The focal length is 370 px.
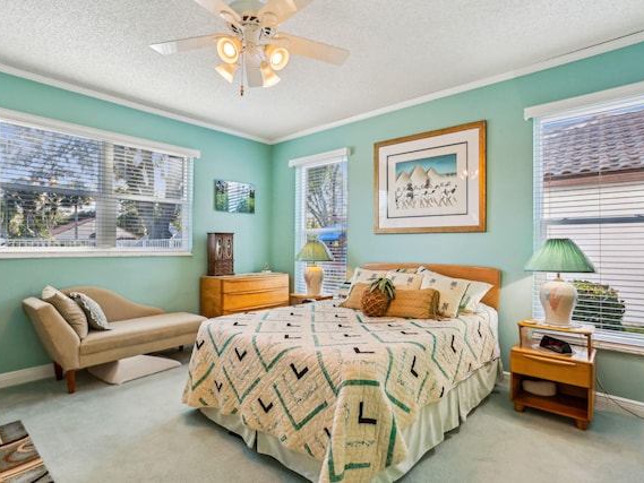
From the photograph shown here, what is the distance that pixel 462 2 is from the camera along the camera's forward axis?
224 centimetres

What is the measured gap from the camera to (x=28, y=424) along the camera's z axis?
248cm

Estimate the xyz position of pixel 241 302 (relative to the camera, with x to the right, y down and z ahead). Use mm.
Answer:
(-937, 717, 4315)

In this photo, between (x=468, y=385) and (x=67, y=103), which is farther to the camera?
(x=67, y=103)

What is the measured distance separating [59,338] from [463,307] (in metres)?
3.21

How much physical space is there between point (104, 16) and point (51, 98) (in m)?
1.48

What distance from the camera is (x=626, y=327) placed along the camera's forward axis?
2.59m

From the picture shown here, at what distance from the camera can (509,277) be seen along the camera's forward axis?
10.3ft

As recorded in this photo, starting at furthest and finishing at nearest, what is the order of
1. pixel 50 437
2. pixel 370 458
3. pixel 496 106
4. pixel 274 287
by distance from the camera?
pixel 274 287
pixel 496 106
pixel 50 437
pixel 370 458

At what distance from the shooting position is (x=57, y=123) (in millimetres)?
3446

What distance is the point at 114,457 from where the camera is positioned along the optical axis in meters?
2.08

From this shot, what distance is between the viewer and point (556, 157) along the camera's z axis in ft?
9.61

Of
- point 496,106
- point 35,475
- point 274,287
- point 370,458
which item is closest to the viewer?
point 370,458

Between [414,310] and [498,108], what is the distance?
198 centimetres

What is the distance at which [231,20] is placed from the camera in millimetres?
1972

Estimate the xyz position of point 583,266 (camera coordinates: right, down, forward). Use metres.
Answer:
(1.74, 0.17, 2.38)

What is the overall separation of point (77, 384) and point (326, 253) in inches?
103

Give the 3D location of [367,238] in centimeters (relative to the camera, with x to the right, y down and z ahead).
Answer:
(53, -4, 421)

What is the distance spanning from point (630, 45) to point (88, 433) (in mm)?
4535

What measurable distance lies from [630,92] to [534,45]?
0.74 meters

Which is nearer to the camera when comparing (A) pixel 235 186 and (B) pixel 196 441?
(B) pixel 196 441

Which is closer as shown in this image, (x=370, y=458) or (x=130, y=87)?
(x=370, y=458)

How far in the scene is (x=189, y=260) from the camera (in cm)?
445
